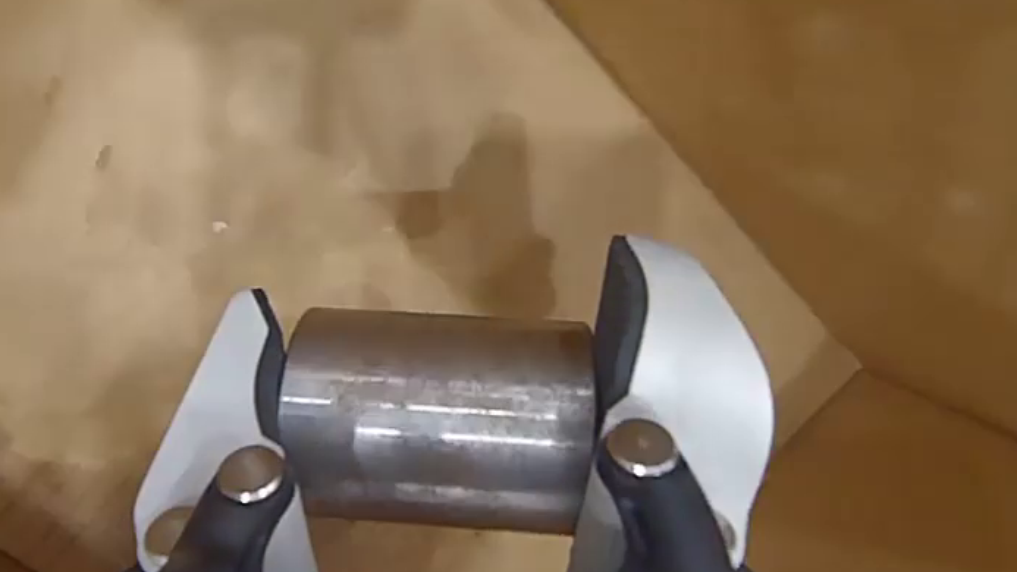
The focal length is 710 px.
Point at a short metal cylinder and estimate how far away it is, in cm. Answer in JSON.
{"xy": [460, 421], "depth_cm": 10.8}
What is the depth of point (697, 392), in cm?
9.3
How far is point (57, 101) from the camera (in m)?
0.179
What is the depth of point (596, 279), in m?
0.216
